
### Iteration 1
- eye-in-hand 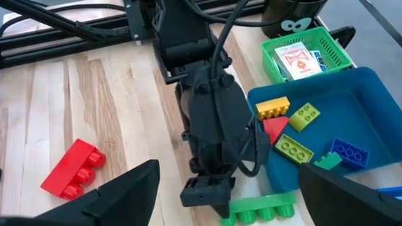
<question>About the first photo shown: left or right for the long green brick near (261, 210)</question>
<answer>right</answer>

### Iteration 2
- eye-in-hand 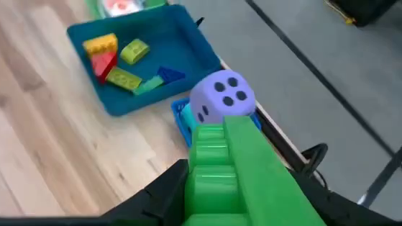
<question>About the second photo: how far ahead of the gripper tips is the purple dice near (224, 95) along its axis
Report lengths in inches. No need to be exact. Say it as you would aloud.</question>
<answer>ten inches</answer>
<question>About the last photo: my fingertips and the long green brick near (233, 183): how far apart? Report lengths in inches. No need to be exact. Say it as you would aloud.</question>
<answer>one inch</answer>
